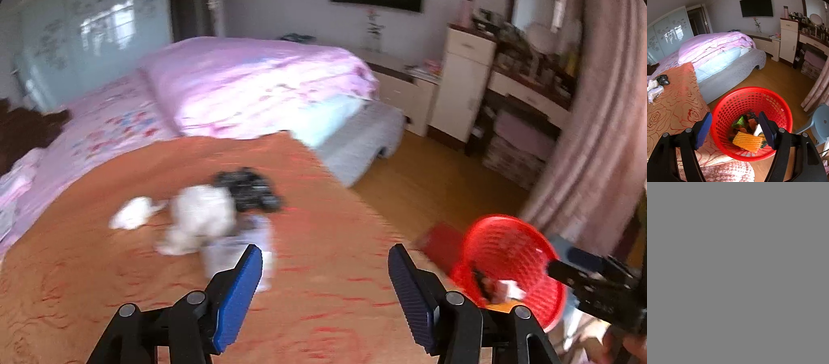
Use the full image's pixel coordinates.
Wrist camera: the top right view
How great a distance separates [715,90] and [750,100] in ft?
2.167

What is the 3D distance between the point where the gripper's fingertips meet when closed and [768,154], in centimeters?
11.0

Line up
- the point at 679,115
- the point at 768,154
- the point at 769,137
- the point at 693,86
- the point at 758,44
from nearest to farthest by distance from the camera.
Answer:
the point at 769,137 < the point at 768,154 < the point at 679,115 < the point at 693,86 < the point at 758,44

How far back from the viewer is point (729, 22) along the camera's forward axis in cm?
220.7

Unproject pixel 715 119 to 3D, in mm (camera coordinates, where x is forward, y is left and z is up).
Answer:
(211, 59, -74)

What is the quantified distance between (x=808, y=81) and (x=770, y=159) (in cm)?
112.8

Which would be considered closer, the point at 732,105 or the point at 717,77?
the point at 732,105

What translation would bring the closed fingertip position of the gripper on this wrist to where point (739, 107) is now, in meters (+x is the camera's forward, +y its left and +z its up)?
(0.172, -0.007, -0.019)

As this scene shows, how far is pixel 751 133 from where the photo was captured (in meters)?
0.252

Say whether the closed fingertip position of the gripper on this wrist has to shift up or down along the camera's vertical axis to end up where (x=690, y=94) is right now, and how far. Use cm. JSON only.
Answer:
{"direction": "up", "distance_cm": 2.9}

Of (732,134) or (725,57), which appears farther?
(725,57)

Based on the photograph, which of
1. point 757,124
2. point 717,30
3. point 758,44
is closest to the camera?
point 757,124

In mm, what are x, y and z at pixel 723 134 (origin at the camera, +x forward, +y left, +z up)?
(225, 42, -125)

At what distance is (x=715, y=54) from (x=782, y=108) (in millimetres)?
794

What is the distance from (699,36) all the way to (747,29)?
4.175 feet

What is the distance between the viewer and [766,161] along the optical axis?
1.545ft

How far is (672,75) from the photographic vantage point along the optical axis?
32.0cm

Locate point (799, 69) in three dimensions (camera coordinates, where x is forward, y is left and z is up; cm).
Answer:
(114.8, -104.2, 36.9)

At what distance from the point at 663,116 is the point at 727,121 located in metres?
0.212

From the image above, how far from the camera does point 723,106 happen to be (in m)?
0.251

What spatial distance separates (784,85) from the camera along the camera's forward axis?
0.972 m

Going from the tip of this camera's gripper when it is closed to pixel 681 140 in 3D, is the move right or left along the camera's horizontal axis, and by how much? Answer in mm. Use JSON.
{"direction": "left", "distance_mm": 45}

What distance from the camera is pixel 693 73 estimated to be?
363mm

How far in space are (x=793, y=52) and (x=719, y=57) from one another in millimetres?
1080

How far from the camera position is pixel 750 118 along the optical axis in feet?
0.975

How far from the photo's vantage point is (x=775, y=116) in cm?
24.7

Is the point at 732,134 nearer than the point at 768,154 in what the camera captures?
No
